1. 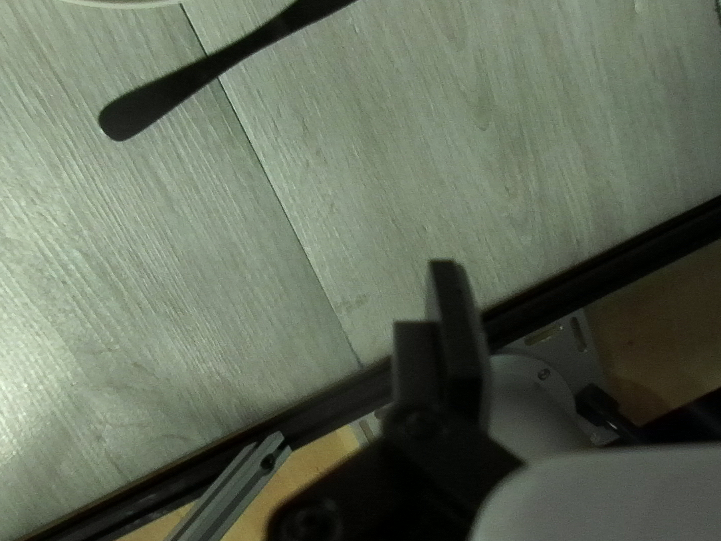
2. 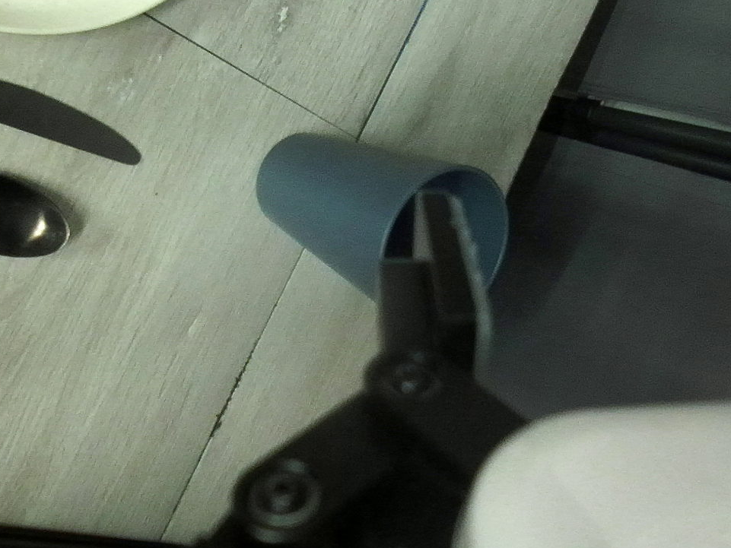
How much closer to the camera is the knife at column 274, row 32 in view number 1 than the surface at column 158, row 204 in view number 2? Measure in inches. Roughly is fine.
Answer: 3 inches.
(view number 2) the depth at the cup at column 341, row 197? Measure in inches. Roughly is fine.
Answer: 17 inches.
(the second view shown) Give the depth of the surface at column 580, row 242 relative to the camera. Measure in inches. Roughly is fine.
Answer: 28 inches.
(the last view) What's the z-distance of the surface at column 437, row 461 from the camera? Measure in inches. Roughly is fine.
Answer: 4 inches.
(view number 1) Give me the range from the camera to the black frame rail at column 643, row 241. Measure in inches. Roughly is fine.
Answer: 20 inches.
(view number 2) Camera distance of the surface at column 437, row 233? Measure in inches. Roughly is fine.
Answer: 5 inches.
